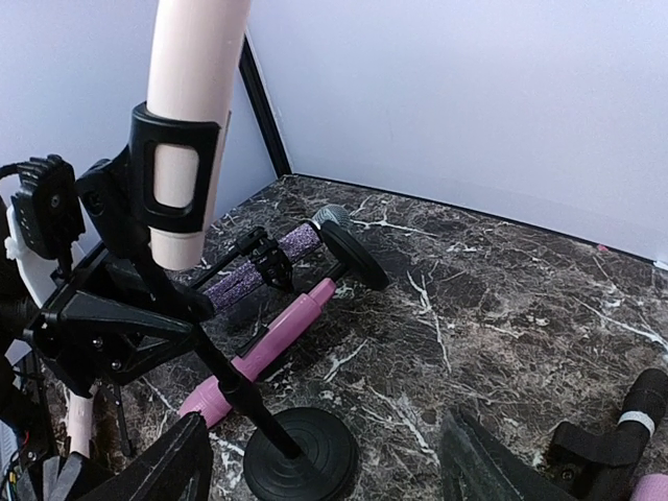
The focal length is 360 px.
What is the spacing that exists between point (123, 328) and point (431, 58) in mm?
522

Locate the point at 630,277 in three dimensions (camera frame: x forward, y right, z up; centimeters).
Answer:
(35.0, 40.4, -3.4)

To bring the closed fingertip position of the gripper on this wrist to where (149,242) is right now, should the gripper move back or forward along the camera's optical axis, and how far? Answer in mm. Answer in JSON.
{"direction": "forward", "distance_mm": 60}

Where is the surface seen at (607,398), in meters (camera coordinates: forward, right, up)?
(0.255, 0.280, -0.145)

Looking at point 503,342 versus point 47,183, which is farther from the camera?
point 503,342

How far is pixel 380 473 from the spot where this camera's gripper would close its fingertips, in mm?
243

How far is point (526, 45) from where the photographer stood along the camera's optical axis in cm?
35.8

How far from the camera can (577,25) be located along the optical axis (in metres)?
0.294

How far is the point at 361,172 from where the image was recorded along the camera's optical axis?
0.728 meters

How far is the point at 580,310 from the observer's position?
34.5 cm

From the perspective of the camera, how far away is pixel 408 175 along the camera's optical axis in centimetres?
64.2

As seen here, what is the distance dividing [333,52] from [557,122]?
0.402 meters

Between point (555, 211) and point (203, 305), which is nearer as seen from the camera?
point (203, 305)

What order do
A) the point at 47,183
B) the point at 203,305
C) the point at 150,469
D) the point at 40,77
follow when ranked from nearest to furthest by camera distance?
the point at 150,469 < the point at 47,183 < the point at 203,305 < the point at 40,77

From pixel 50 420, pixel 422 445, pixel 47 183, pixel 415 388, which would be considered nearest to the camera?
pixel 47 183

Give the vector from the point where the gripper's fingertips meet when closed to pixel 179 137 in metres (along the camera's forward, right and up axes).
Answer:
(0.016, -0.049, 0.090)

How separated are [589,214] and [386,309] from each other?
337 mm

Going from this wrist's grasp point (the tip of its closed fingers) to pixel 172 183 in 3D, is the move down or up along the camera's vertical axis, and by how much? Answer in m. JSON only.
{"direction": "up", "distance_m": 0.077}

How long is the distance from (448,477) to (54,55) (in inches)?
30.48

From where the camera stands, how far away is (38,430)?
369 millimetres

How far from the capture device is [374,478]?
276 mm

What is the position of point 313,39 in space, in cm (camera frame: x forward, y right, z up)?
(59.2, -2.0, 39.9)

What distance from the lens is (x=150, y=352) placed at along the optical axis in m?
0.179

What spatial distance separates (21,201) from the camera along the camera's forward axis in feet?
0.441

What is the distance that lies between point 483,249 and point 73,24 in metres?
0.814

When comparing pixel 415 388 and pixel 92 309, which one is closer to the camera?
pixel 92 309
